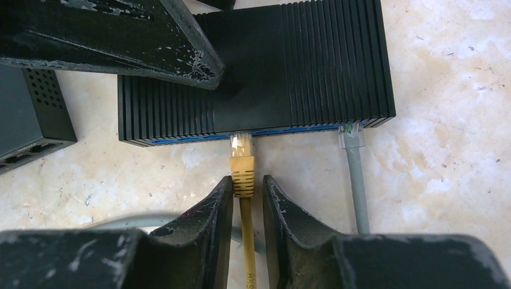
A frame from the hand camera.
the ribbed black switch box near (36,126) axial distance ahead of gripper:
1.8 centimeters
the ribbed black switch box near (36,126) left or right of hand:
left
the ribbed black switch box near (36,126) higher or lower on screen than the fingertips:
higher
